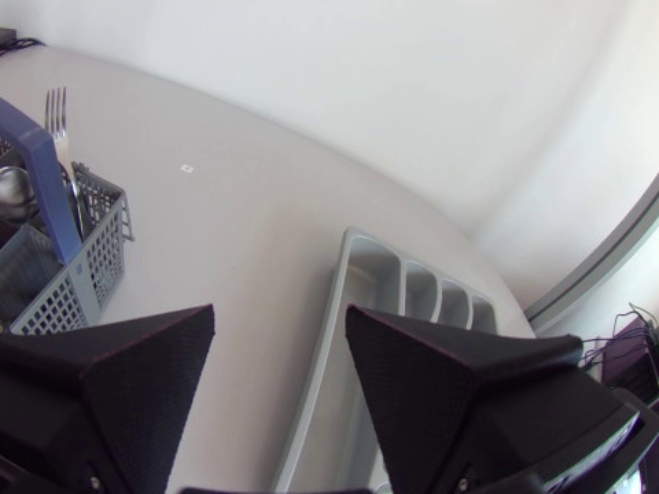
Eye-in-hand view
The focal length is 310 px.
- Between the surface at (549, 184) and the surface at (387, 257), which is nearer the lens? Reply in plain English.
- Of the surface at (387, 257) and the surface at (549, 184), the shallower in depth is the surface at (387, 257).
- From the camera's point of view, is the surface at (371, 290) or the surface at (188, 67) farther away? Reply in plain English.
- Of the surface at (188, 67) and the surface at (371, 290), the more remote from the camera is the surface at (188, 67).
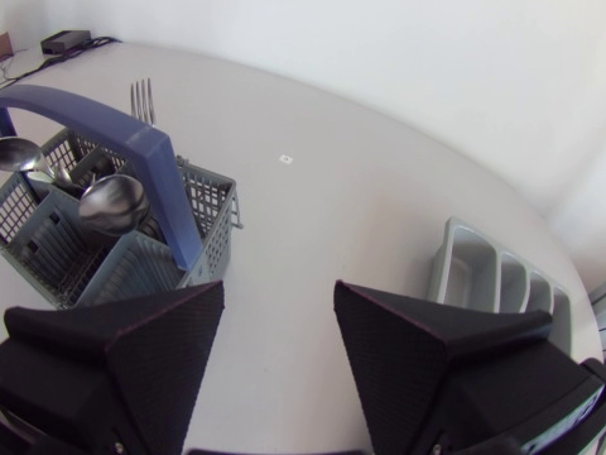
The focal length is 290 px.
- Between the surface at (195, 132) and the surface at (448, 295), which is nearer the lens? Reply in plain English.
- Of the surface at (448, 295) and the surface at (195, 132), the shallower in depth is the surface at (448, 295).
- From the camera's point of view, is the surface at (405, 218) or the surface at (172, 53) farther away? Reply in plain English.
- Of the surface at (172, 53) and the surface at (405, 218), the more remote from the camera is the surface at (172, 53).
